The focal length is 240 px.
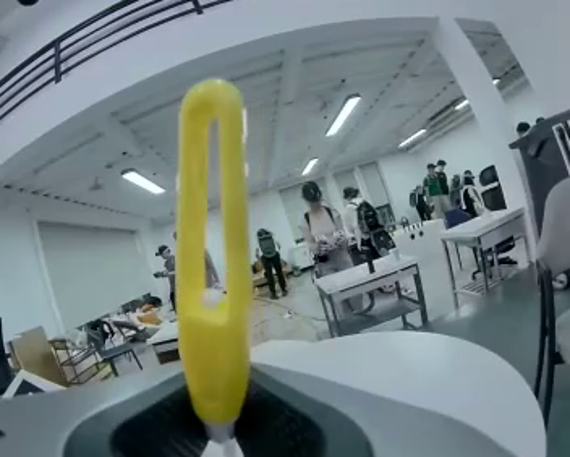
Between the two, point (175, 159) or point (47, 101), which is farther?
point (175, 159)

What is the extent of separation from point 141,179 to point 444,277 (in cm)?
443.4

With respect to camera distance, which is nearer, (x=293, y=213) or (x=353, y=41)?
(x=353, y=41)

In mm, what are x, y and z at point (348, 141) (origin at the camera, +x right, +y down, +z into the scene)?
(1381, -1817, 5126)

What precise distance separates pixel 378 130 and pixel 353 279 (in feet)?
15.958

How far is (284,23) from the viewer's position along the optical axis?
1.629 meters

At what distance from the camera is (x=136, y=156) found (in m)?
2.706

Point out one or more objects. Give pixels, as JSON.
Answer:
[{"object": "yellow-handled bristle brush", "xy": [209, 305]}]

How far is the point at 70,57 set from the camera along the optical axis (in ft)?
5.191

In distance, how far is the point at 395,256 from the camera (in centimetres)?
170.1

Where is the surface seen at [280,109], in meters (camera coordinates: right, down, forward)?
(-0.013, -1.528, 3.023)

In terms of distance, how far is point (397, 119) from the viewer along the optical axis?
5.194 meters

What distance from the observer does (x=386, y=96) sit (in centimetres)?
379.5

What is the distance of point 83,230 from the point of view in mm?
3548

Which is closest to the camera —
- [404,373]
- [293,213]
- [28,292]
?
[404,373]

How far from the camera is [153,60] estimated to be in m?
1.503

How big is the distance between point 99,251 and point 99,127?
9.883ft

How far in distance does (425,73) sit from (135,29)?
4047 mm
